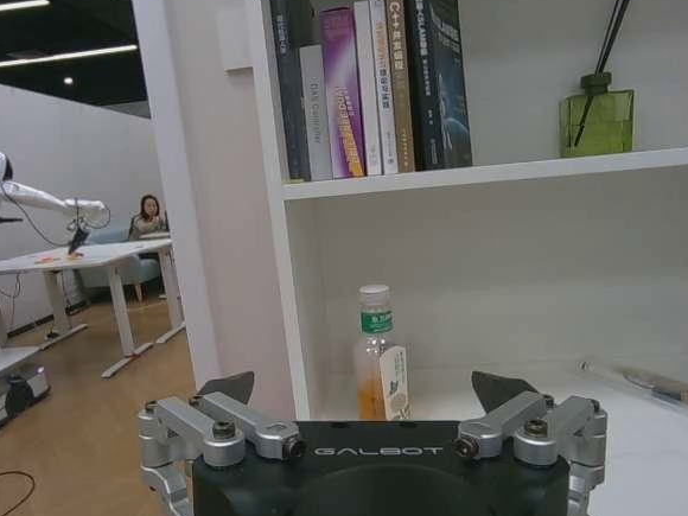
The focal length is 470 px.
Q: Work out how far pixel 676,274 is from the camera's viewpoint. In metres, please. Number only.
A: 0.766
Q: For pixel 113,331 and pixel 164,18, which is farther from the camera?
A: pixel 113,331
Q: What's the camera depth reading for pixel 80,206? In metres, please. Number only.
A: 2.631
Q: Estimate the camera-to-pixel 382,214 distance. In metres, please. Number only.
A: 0.789
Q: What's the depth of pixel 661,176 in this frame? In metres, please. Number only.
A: 0.702
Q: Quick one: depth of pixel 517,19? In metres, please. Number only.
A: 0.715
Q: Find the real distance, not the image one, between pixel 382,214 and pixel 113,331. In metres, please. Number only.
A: 3.821
